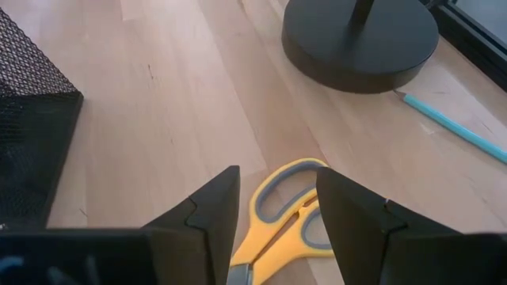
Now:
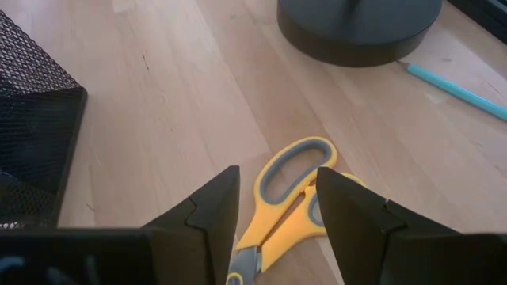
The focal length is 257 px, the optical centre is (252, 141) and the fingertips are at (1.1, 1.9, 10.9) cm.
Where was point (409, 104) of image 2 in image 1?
[404, 133]
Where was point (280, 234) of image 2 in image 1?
[273, 253]
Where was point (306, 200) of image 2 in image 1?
[300, 220]
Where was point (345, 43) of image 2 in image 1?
[346, 70]
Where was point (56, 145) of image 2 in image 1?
[49, 147]
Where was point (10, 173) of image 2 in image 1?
[1, 174]
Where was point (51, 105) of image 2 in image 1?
[46, 108]
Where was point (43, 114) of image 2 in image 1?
[38, 116]
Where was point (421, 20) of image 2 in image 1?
[418, 53]
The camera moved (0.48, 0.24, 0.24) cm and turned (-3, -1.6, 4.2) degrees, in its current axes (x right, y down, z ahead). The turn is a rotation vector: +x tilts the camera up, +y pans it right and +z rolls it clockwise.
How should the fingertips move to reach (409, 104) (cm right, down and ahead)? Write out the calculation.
Match in image 1: (404, 133)
Lens distortion: small
With the camera's turn undone = (404, 133) rotated by (3, 1.6, -4.2) degrees = (413, 108)
Shift in x = 413 - 409 = 4 px, too small to triangulate
Depth ~ 21.2 cm
Right of the camera ~ 13.1 cm
Down from the camera ~ -3.0 cm
Offset = (right, down, depth) - fingertips = (13.1, -3.0, 21.2) - (1.1, 1.9, 10.9) = (12.0, -4.9, 10.3) cm
Between the fingers? no
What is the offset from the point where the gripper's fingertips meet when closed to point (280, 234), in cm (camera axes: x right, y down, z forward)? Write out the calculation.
Match in image 1: (273, 253)
Lens distortion: small
With the camera's turn undone = (273, 253) rotated by (3, 1.6, -4.2) degrees = (287, 236)
Shift in x = 287 - 280 = 7 px, too small to triangulate
Depth ~ 16.1 cm
Right of the camera = (x - centre x) * depth / focal length = (280 - 252) * 16.1 / 257 = 1.8 cm
Down from the camera = (y - centre y) * depth / focal length = (234 - 141) * 16.1 / 257 = 5.8 cm
Offset = (right, down, depth) - fingertips = (1.8, 5.8, 16.1) - (1.1, 1.9, 10.9) = (0.7, 3.9, 5.2) cm
Between the fingers? no
